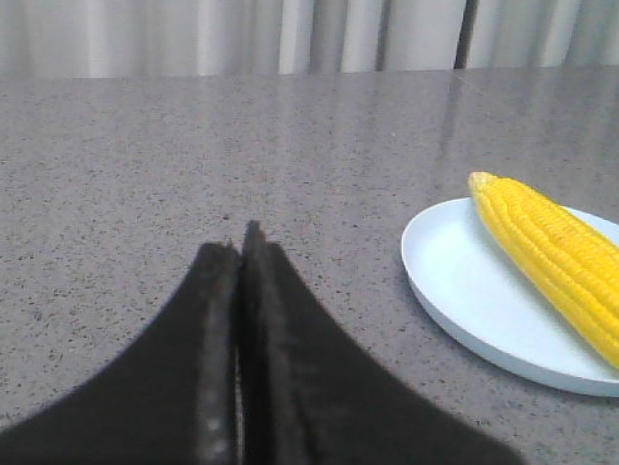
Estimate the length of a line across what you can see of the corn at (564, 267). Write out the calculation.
Real size: about 5.2 cm
Endpoints: (540, 292), (600, 233)
Apparent size = sqrt((600 - 540)^2 + (292 - 233)^2) = 84 px
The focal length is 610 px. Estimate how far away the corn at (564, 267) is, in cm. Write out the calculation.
Depth = focal length * real size / apparent size = 610 * 5.2 / 84 = 37.8 cm
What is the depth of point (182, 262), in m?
0.415
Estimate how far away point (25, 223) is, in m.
0.451
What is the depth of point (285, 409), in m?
0.071
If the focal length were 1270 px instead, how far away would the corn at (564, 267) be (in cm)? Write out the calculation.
Depth = focal length * real size / apparent size = 1270 * 5.2 / 84 = 78.6 cm
